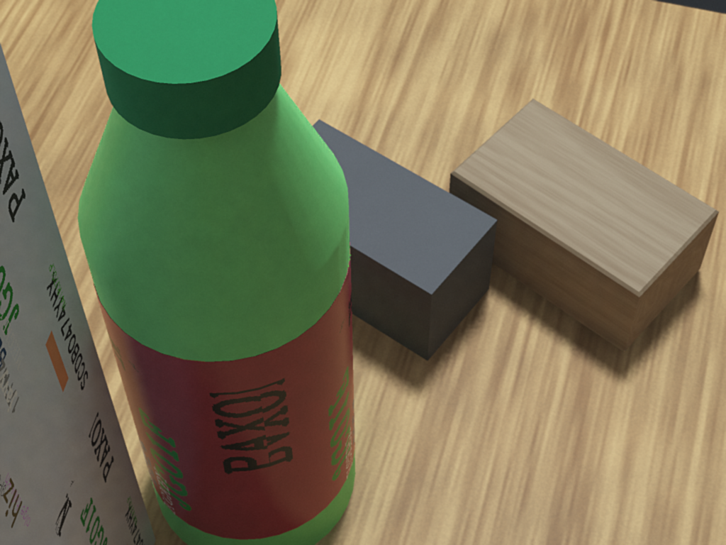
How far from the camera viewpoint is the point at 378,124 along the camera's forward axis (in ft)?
1.363

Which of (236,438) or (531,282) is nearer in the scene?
(236,438)

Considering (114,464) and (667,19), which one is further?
(667,19)

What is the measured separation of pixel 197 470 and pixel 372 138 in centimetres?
15.2

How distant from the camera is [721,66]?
1.408 ft

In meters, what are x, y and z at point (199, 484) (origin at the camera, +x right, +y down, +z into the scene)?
(-0.036, 0.047, 0.298)

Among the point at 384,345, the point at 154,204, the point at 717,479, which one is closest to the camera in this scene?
the point at 154,204

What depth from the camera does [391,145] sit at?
1.347 feet

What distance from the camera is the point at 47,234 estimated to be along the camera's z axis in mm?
226

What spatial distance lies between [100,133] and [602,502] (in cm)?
19.0

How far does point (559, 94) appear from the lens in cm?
42.2

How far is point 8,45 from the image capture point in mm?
437

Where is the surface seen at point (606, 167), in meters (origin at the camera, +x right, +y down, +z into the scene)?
(0.067, -0.029, 0.368)

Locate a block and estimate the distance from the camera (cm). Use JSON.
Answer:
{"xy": [585, 222], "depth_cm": 35.7}

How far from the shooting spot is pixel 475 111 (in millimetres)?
419

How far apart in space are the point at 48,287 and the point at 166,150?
0.105 feet

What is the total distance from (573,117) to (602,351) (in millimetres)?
86

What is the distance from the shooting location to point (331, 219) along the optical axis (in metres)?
0.248
